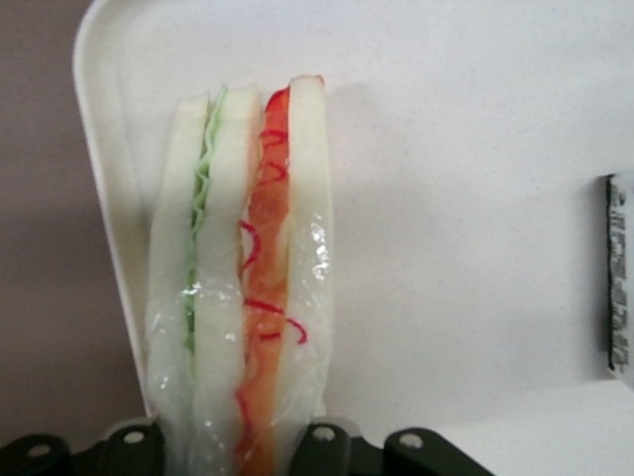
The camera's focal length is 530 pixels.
Which of the spot at pixel (37, 341) and the tray seen at (518, 70) is at the greater distance from the camera?
=> the spot at pixel (37, 341)
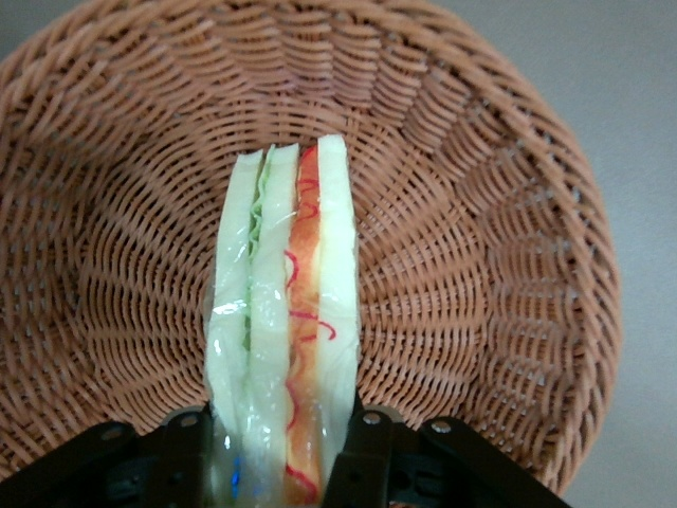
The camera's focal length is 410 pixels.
Which of the basket seen at (508, 266) and the sandwich seen at (282, 316) is at the greater distance from the camera?
=> the basket
